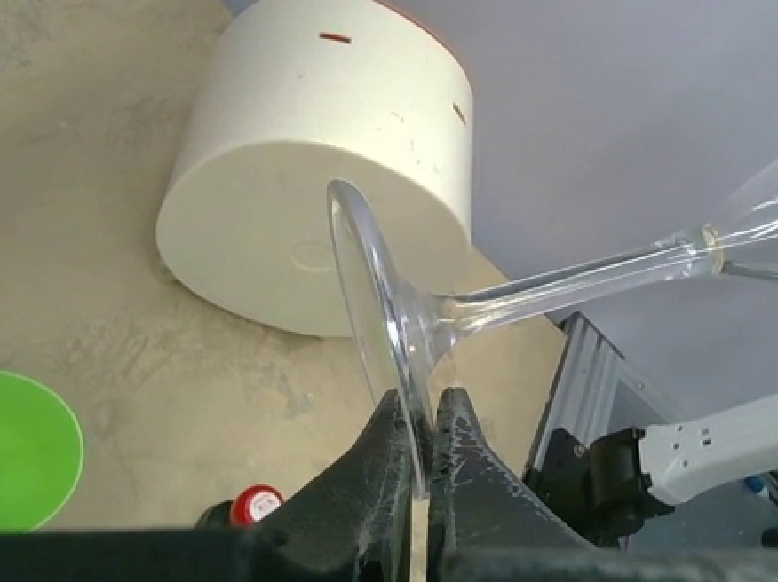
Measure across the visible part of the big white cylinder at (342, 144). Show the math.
Real span ≈ 28.2 cm
Edge pixels: (283, 327), (388, 7)
Span in the image = √((388 - 283)² + (327 - 7)²) = 337 px
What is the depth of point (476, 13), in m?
0.75
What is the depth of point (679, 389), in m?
0.99
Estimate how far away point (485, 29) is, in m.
0.76
